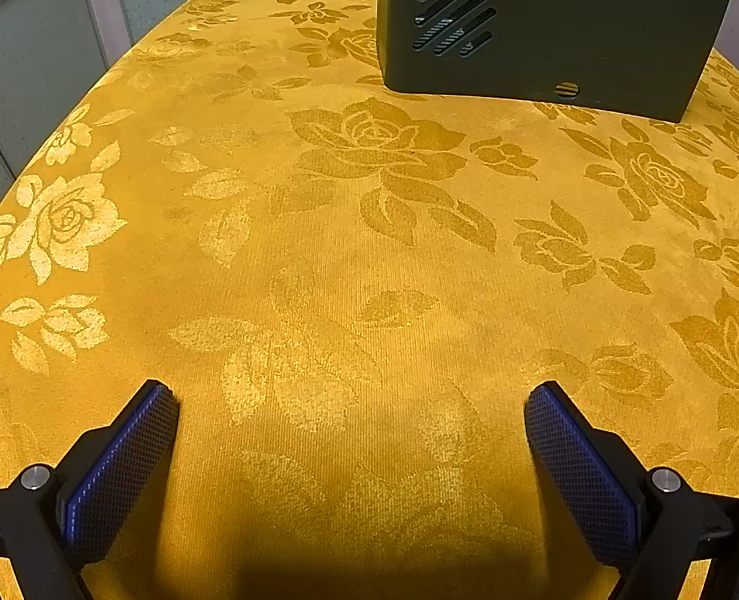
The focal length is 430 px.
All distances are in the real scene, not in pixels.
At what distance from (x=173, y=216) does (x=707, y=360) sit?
0.214m

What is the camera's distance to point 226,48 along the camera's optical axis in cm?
24.7

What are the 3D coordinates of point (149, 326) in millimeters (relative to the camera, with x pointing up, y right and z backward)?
(-10, -71, -128)

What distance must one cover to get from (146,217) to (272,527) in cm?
12.5

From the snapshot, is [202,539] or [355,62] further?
[355,62]

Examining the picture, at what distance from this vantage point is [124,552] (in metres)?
0.088

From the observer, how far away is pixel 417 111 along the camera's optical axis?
201 mm

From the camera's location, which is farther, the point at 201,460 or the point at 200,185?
the point at 200,185

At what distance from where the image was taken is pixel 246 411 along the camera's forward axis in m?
0.115

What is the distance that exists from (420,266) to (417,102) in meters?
0.109

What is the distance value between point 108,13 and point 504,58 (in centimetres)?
99.9

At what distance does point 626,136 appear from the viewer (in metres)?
0.204

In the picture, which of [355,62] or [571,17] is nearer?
[571,17]

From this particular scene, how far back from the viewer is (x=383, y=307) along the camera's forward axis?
0.136m

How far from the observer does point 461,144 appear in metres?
0.187

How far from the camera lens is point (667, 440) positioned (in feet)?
0.363

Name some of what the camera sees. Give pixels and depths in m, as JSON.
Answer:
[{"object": "yellow rose-patterned table", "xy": [350, 239], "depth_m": 0.152}, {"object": "dark green utensil holder", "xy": [547, 7], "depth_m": 0.167}]

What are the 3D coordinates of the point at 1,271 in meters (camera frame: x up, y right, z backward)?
(0.009, -0.157, -0.137)
